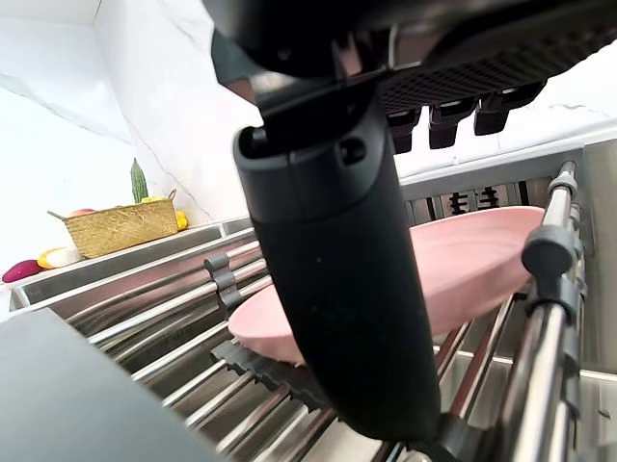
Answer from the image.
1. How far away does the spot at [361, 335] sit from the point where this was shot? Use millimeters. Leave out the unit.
58
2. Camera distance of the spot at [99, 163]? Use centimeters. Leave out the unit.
90.9
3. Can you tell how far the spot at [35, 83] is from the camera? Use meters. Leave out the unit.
0.813
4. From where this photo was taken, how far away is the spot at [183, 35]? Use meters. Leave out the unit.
0.691
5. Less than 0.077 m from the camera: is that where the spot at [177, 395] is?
no
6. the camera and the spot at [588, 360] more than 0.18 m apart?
yes
